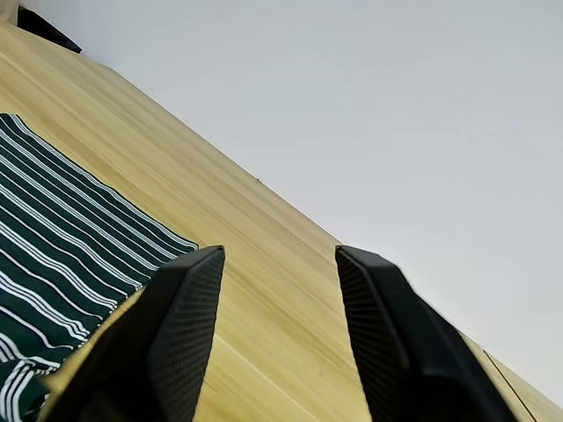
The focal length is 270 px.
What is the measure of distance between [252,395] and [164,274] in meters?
0.202

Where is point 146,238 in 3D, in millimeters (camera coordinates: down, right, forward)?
(13, -157, 314)

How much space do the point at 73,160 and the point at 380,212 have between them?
61.2 centimetres

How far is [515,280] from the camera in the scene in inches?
24.75

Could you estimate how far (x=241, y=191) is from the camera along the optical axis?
1.934ft

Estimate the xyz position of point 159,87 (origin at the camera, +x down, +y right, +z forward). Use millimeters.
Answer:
(-382, -327, 727)

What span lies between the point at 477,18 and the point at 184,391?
790mm

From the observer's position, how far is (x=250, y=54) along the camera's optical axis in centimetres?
64.0

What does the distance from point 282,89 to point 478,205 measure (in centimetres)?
53.0

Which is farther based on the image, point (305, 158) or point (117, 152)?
point (305, 158)

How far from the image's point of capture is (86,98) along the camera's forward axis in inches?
20.66

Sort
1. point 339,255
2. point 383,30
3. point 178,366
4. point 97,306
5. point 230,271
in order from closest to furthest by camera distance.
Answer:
point 178,366
point 339,255
point 97,306
point 230,271
point 383,30

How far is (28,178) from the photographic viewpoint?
0.907ft

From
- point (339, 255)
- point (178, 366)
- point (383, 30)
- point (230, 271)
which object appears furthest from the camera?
point (383, 30)

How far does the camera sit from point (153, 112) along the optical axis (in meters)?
0.669

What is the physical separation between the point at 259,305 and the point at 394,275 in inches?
10.79

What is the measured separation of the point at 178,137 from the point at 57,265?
483 mm

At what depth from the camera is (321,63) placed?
1.997ft

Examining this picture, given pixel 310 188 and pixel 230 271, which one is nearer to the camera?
pixel 230 271

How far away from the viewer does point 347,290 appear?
84mm

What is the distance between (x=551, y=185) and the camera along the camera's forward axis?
570 millimetres

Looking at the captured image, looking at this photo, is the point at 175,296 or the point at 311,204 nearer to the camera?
the point at 175,296

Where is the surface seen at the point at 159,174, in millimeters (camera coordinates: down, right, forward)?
(-90, -204, 453)
